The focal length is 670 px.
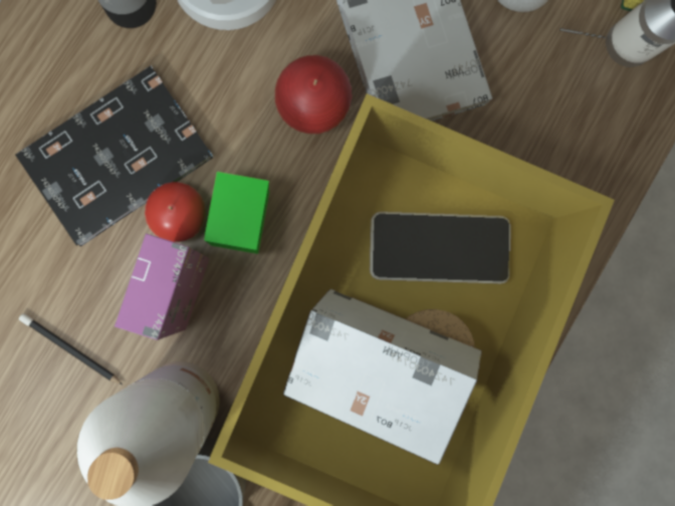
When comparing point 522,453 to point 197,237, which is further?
point 522,453

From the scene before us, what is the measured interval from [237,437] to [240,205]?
253mm

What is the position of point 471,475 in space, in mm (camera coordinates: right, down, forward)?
(135, 226, 694)

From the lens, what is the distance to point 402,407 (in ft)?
2.110

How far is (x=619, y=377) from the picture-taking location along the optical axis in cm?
149.3

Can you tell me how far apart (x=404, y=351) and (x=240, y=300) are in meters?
0.212

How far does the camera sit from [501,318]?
2.531 feet

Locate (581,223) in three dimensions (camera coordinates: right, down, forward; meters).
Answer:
(0.245, -0.030, 0.699)

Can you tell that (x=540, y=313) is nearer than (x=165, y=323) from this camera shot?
No

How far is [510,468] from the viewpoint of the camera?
145.9 cm

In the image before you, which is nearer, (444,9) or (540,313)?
(540,313)

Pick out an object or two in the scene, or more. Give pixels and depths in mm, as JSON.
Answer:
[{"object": "book", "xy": [114, 156], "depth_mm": 731}, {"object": "phone", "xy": [440, 247], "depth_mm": 762}, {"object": "block", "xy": [237, 213], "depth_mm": 681}, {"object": "box", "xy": [162, 288], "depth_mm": 567}]

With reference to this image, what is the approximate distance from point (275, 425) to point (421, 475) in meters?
0.170

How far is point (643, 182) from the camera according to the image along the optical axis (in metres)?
0.800

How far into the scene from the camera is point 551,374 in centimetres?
148.0

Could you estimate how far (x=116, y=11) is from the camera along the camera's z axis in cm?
71.2

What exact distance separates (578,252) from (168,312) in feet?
1.302

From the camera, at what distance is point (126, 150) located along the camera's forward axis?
73.3cm
